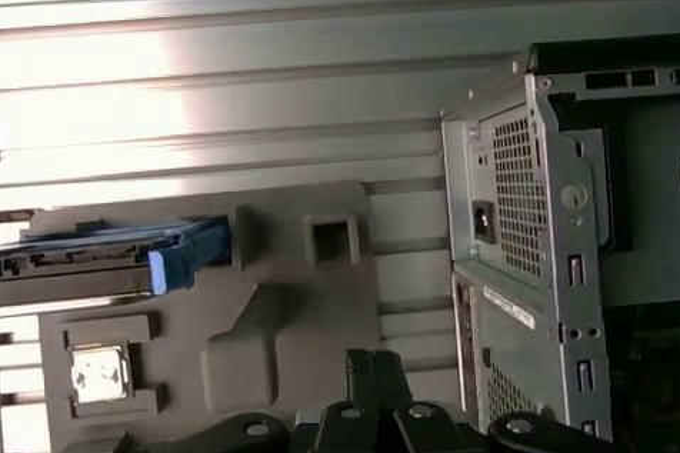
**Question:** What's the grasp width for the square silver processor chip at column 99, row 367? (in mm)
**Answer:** approx. 34 mm

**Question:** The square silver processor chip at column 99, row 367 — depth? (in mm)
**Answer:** approx. 349 mm

